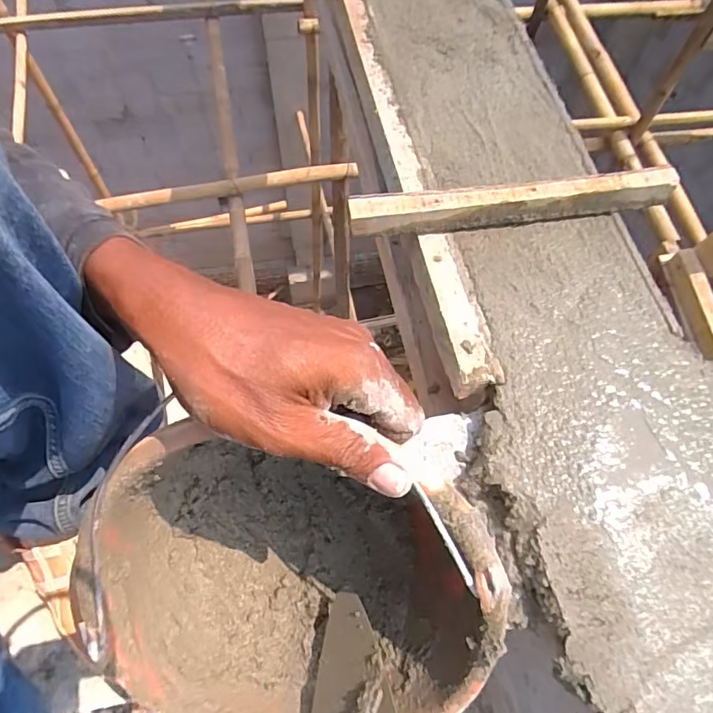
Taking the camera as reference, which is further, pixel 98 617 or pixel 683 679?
pixel 683 679

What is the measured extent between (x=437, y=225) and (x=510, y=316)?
0.127 meters

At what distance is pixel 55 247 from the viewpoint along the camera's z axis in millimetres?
201

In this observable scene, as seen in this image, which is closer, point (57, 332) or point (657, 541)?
point (57, 332)

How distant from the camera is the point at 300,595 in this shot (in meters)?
0.398

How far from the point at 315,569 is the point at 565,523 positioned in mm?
218

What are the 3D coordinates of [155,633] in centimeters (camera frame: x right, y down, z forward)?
(-13.3, 18.4, 33.8)

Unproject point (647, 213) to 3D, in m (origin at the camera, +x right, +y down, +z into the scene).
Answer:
(0.631, -0.311, 1.106)

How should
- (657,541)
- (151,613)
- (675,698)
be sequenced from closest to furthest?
1. (151,613)
2. (675,698)
3. (657,541)

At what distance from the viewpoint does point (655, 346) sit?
1.676ft

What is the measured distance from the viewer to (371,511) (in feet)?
1.338

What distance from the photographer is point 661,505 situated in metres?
0.447

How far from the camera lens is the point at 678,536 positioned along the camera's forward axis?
1.431 feet

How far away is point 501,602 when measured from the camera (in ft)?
0.907

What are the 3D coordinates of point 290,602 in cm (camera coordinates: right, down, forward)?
(-5.1, 19.1, 39.4)

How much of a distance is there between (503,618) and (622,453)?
25.3 centimetres

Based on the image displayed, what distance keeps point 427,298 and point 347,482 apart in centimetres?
23.4

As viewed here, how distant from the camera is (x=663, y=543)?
17.11 inches

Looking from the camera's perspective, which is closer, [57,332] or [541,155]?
[57,332]

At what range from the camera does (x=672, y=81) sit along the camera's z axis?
6.051 feet

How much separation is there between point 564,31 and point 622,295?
7.879 feet

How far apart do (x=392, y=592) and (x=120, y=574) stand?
0.194m

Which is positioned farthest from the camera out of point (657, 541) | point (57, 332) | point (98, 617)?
point (657, 541)
